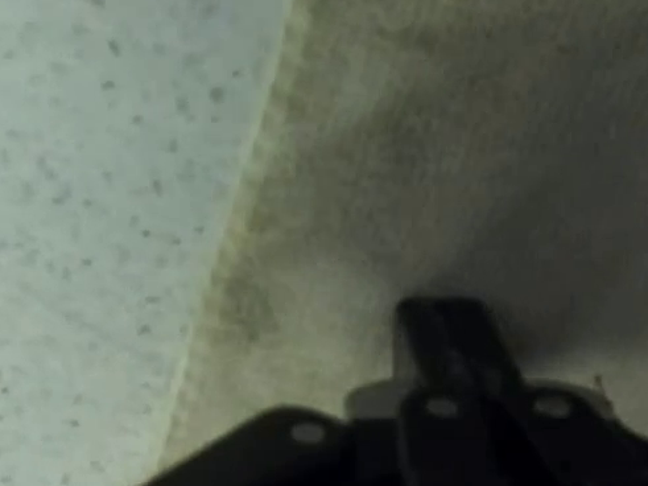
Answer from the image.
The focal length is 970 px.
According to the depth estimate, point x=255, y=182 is 152 mm from the camera.
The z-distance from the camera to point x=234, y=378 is 171 mm.
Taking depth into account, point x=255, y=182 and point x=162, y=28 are 29 mm apart.
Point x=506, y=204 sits 158 mm from the camera.
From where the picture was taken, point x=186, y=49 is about 139 mm away.
